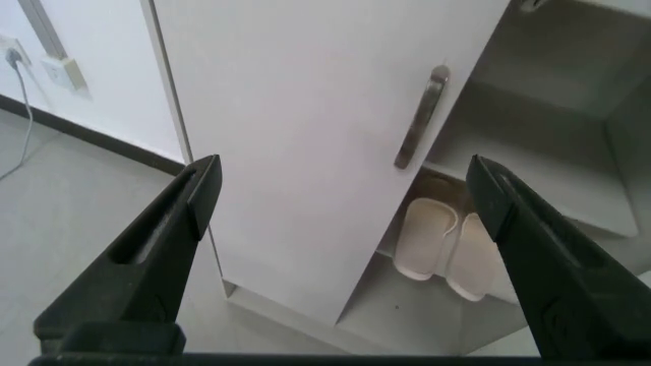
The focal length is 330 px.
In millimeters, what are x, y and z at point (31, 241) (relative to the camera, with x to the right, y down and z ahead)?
(-773, 157, 873)

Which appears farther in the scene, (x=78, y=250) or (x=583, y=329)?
(x=78, y=250)

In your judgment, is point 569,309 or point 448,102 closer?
point 569,309

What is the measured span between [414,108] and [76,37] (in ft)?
2.842

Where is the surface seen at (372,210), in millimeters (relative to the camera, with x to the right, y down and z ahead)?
(58, 33, 383)

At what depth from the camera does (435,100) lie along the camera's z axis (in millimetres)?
252

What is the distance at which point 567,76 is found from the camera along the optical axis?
48.6 centimetres

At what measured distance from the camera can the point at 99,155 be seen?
3.442ft

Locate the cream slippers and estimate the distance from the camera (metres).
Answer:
[422, 238], 0.575 metres

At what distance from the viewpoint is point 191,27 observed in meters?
0.285

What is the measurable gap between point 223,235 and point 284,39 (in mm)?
382

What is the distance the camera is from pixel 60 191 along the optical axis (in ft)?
3.161

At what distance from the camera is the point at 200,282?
2.836 ft

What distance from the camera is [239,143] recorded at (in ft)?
1.227

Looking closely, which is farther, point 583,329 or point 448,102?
point 448,102

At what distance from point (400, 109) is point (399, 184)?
0.089 metres

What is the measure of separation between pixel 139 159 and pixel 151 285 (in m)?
1.103

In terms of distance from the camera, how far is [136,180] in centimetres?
101.2
